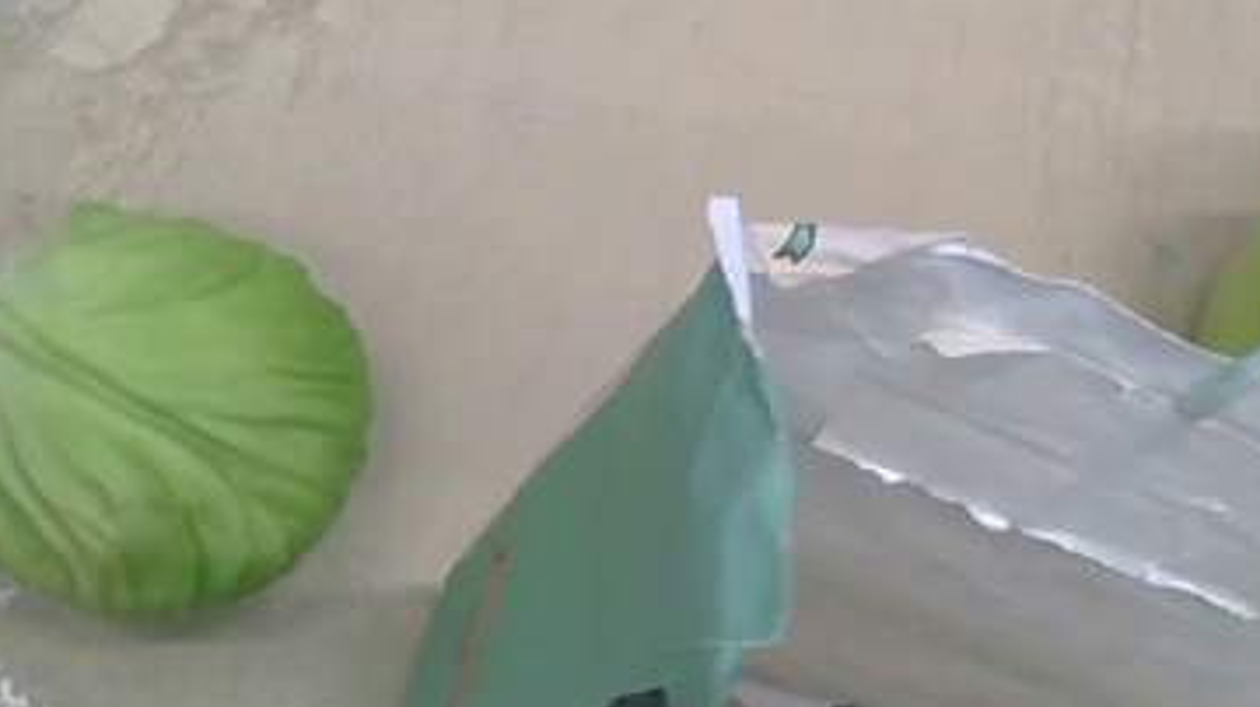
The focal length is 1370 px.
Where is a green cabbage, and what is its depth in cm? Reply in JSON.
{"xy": [141, 435], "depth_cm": 30.0}
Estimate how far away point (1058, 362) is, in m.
0.191
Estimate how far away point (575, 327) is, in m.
0.434
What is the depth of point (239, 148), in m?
0.404
